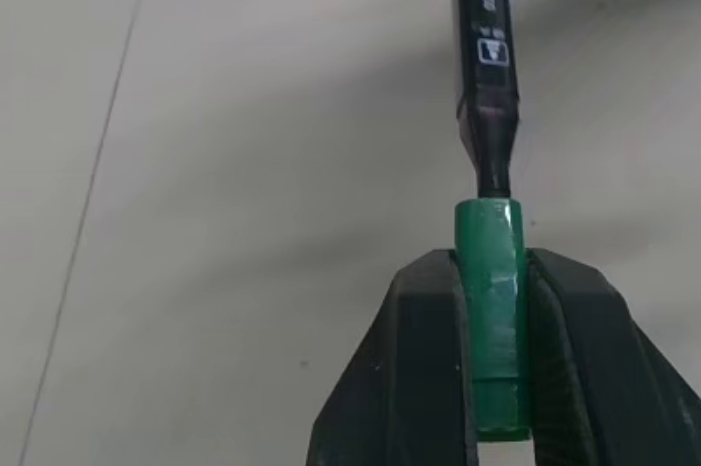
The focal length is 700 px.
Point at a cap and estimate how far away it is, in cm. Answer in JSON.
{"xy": [490, 313], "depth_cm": 9.1}
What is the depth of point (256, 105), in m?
0.294
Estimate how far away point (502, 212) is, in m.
0.097
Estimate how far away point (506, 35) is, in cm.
11.6
